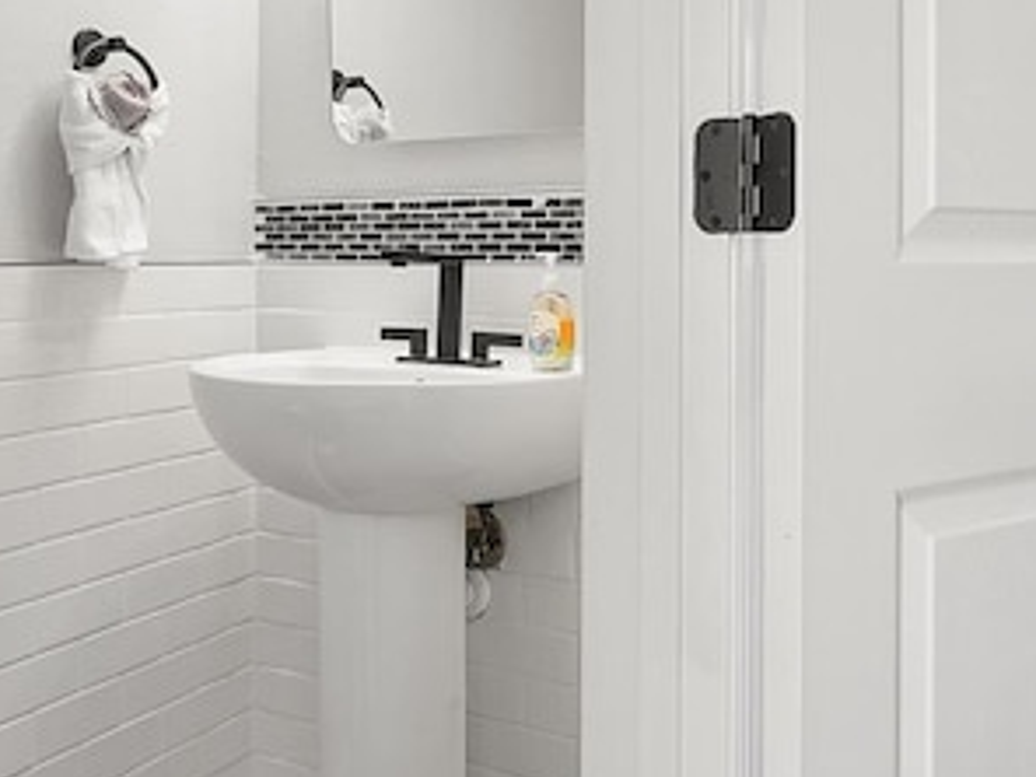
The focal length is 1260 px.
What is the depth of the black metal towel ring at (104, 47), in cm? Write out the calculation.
Endpoints: (70, 51), (158, 74)
Real size ≈ 13.2 cm
Size in pixels = √((158 − 70)² + (74 − 51)²) = 91 px
Depth = focal length × real size ÷ size in pixels = 1260 × 13.2 ÷ 91 = 182.8 cm
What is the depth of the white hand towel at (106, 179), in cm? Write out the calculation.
Endpoints: (112, 68), (112, 265)
Real size ≈ 27.4 cm
Size in pixels = 265 − 68 = 197 px
Depth = focal length × real size ÷ size in pixels = 1260 × 27.4 ÷ 197 = 175.2 cm
